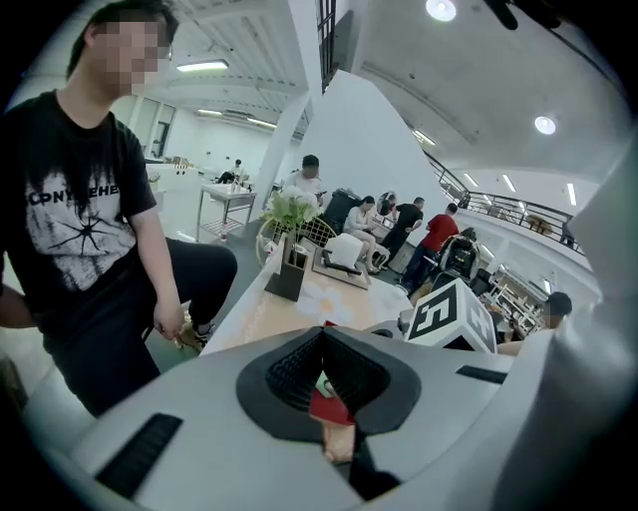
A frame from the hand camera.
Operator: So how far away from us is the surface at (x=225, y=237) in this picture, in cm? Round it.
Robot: approx. 165 cm
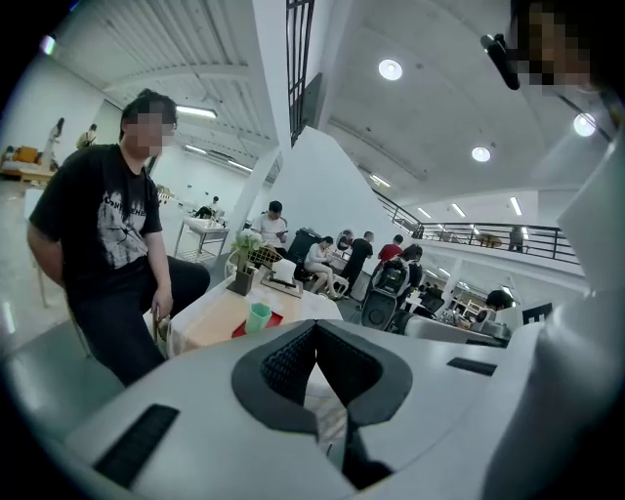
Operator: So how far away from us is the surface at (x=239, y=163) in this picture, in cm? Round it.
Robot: approx. 426 cm
